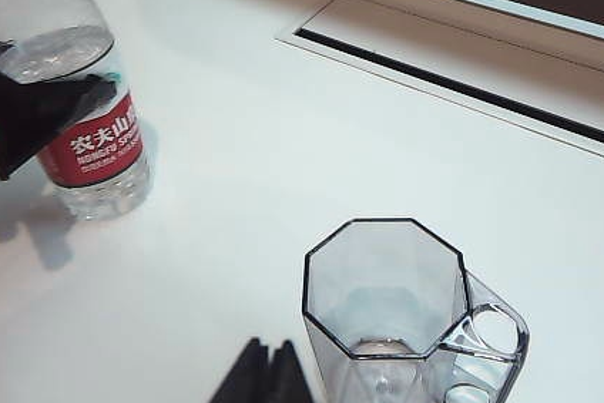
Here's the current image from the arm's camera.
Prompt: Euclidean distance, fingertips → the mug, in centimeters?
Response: 27.7 centimeters.

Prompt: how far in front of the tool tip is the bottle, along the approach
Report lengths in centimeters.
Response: 27.3 centimeters.

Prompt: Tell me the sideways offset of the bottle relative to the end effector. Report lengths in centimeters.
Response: 16.1 centimeters left.

